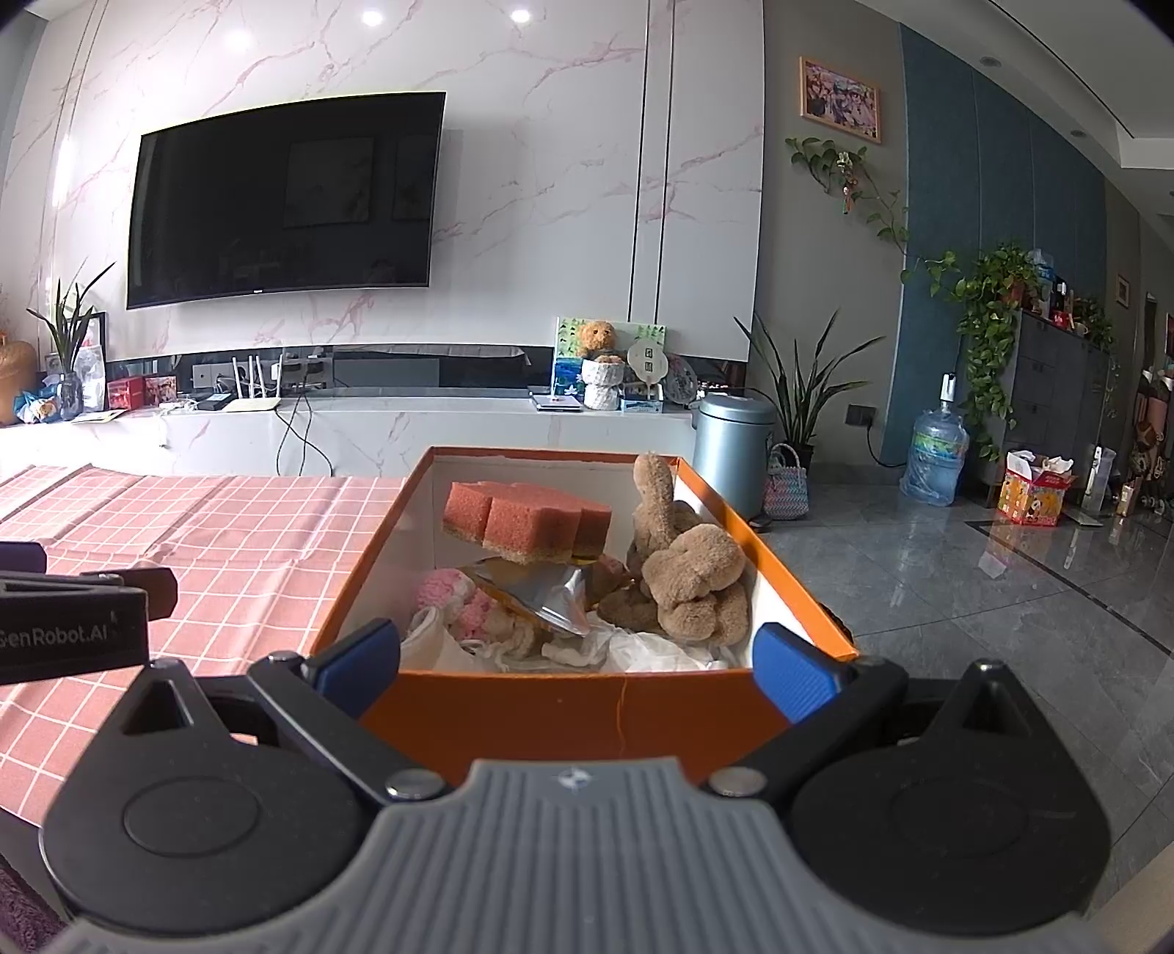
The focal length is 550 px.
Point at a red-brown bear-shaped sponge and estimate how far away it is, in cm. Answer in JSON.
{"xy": [519, 521], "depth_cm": 30.1}
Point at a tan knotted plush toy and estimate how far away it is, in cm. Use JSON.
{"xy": [687, 564], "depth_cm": 29.7}
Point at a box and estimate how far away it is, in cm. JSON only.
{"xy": [446, 720], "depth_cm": 17.3}
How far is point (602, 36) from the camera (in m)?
1.495
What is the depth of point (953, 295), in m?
1.904
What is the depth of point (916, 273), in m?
1.975
